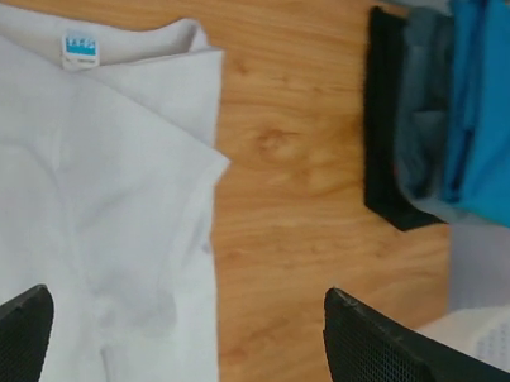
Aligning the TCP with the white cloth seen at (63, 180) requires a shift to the left.
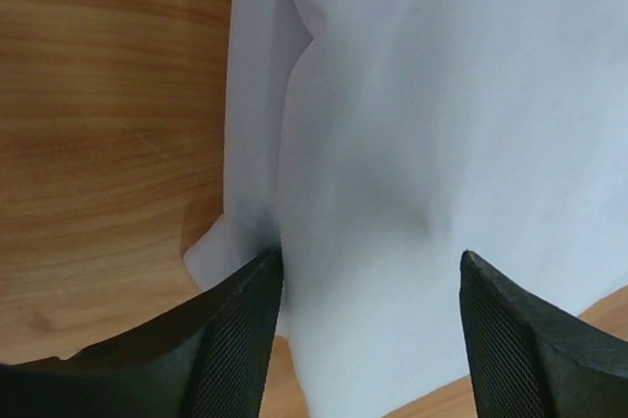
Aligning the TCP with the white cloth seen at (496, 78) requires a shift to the right.
